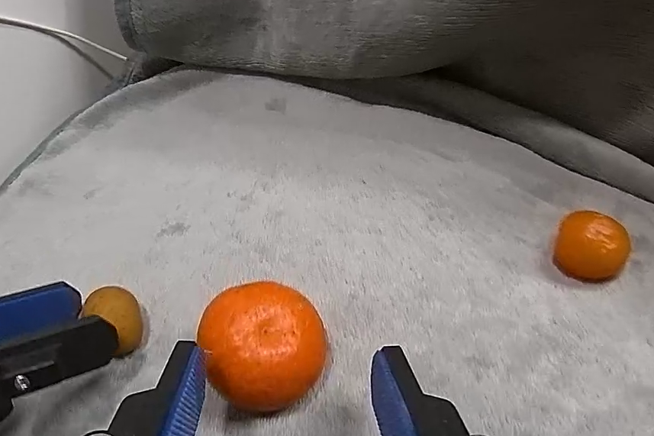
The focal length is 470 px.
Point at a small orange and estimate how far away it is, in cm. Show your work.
Location: (261, 335)
Edge pixels: (245, 284), (282, 407)
Span in the image = sqrt((282 - 245)^2 + (407 - 284)^2) = 128 px
Physical span: about 4.0 cm
Depth = focal length * physical span / span in the image = 470 * 4.0 / 128 = 14.7 cm
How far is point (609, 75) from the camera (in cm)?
15.2
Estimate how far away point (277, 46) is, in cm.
24.9
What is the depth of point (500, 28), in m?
0.16
